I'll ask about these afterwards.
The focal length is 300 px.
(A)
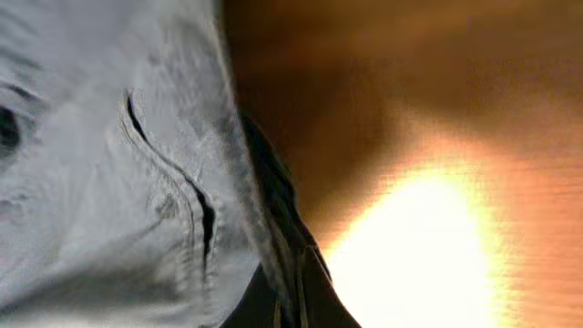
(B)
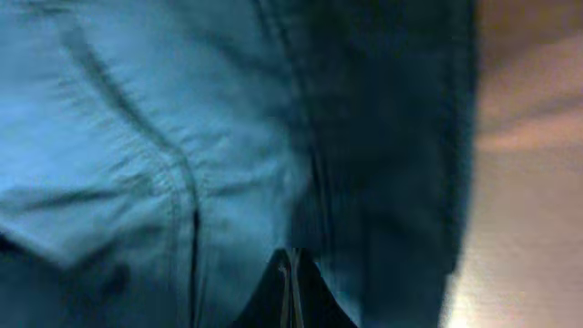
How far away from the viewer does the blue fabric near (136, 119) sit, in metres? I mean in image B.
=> 0.142 metres from the camera.
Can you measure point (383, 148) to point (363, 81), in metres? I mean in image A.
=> Just about 0.034 metres.
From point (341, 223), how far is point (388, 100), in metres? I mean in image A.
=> ~0.072 metres
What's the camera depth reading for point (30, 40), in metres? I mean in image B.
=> It's about 0.135 metres away.
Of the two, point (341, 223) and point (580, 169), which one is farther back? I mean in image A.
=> point (341, 223)
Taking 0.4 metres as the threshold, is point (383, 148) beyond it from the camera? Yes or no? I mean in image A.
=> no
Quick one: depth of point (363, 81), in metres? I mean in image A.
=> Around 0.142 metres.
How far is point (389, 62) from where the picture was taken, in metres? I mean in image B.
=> Roughly 0.103 metres.
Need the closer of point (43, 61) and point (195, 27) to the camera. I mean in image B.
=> Point (195, 27) is nearer the lens.
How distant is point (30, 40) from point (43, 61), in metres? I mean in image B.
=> Somewhere around 0.009 metres.
